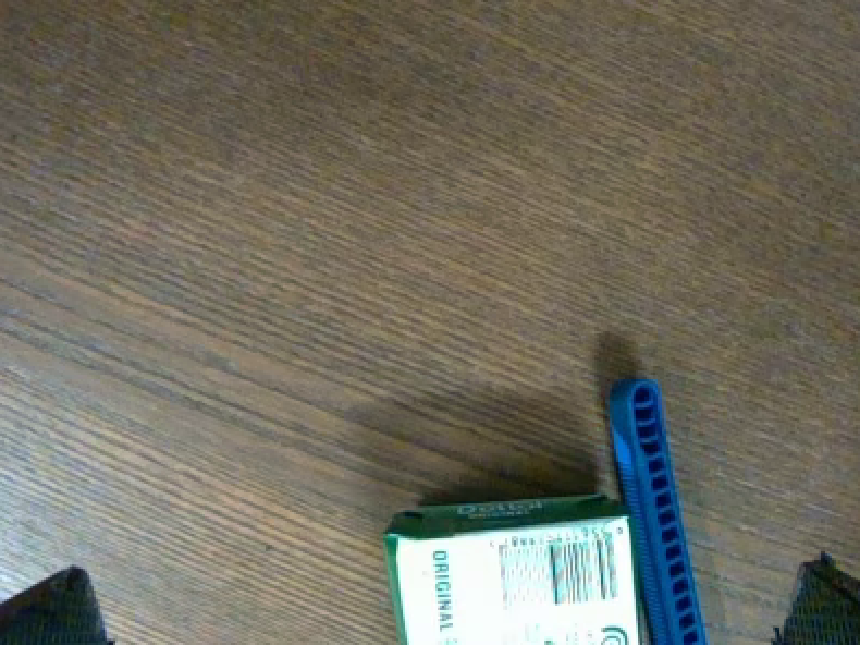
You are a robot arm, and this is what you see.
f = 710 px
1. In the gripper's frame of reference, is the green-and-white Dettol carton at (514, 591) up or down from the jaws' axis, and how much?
Shift 0.043 m down.
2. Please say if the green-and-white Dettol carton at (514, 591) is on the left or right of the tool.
Hmm, right.
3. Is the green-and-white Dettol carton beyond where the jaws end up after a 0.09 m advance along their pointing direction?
No.
